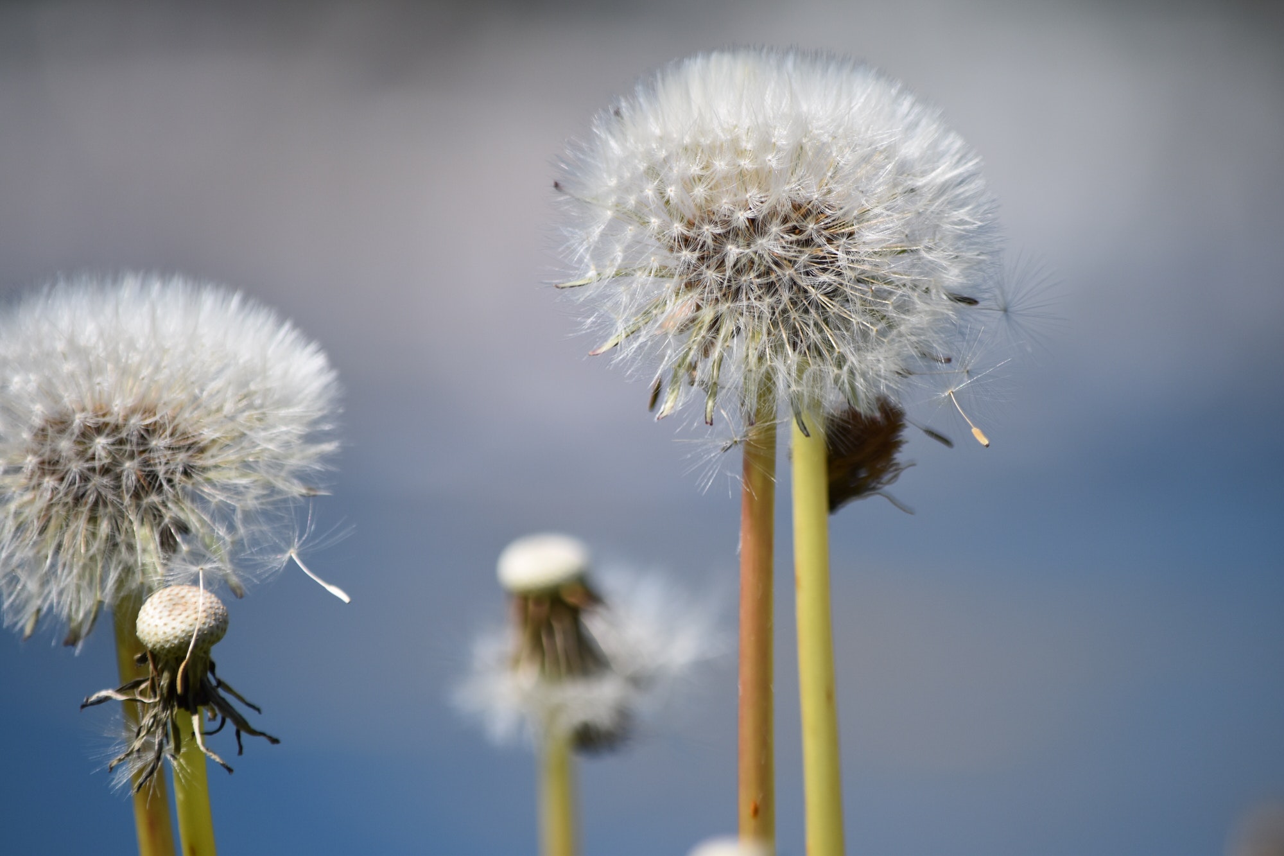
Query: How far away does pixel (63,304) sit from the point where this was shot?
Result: It's 20.7cm away.
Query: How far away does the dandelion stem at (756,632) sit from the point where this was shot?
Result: It's 18.7cm away.
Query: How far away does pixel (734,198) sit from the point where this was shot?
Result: It's 19.4cm away.
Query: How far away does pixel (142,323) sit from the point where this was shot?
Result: It's 20.4cm away.
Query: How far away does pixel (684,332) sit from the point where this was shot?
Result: It's 19.7cm away.
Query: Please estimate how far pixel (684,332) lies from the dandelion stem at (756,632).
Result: Approximately 3.4cm.
